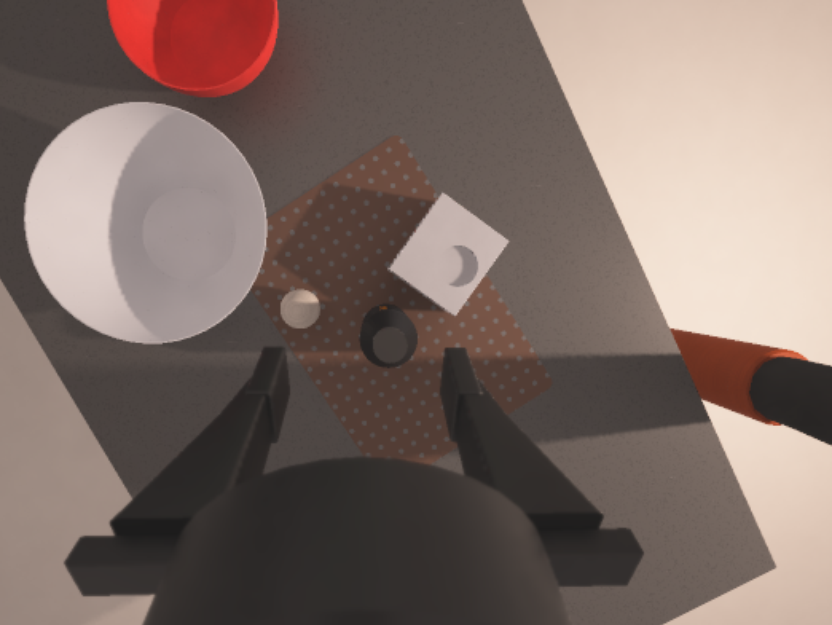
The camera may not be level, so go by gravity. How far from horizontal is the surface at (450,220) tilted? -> approx. 0 degrees
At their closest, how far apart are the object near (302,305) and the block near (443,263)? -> approx. 3 inches
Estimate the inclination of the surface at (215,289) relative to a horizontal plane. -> approx. 55 degrees
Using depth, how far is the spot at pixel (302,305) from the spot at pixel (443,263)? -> approx. 6 inches
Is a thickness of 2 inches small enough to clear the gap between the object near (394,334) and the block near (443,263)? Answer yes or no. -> no
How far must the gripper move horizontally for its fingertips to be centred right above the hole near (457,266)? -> approx. 4 inches
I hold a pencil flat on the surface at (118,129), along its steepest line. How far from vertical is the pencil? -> approx. 30 degrees
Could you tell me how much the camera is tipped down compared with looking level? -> approx. 82 degrees
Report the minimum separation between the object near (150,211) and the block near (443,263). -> approx. 5 inches
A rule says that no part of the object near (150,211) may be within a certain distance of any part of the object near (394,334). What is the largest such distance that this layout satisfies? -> approx. 4 inches
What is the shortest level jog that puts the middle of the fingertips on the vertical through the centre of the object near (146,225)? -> approx. 8 inches
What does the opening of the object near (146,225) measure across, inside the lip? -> approx. 8 inches
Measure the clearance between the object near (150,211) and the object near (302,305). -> approx. 2 inches
